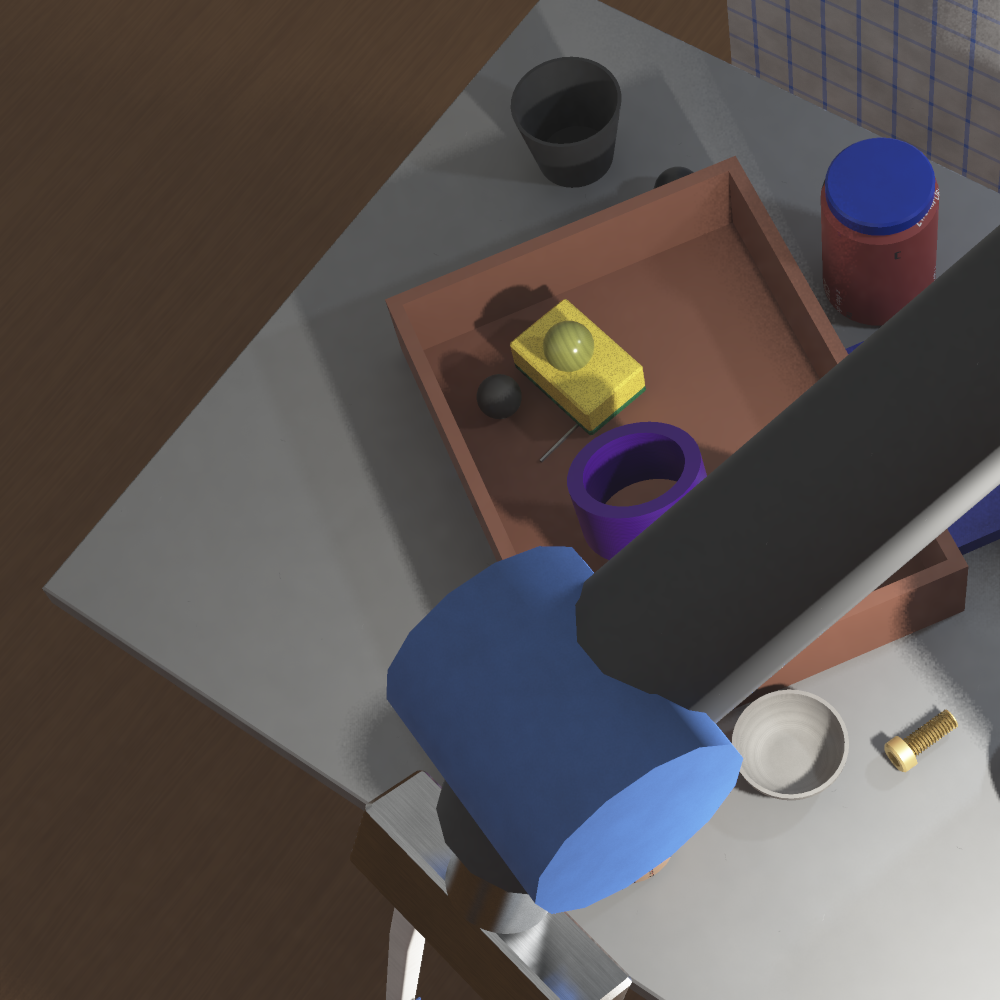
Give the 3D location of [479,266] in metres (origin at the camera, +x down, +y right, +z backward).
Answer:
(-0.183, -0.016, -1.849)

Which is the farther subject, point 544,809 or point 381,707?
point 381,707

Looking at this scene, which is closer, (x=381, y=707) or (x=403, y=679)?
(x=403, y=679)

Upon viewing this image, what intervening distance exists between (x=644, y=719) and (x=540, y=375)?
34.75 inches

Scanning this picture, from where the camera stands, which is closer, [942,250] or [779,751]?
[779,751]

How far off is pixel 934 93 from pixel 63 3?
122.7 cm

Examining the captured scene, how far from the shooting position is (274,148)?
286.2 centimetres

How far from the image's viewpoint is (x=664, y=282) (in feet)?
6.246

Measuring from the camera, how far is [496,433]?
186.0cm

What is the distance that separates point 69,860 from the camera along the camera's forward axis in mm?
2464

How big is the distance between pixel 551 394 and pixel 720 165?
22.6cm

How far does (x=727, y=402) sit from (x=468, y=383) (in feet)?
0.682

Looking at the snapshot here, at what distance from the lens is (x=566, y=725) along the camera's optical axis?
976 millimetres

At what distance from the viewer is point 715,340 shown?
187.2 cm

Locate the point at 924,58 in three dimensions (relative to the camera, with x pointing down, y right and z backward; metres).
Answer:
(-0.428, 0.412, -2.288)

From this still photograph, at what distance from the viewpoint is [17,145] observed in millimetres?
2918

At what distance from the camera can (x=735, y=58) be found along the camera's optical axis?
2.499m
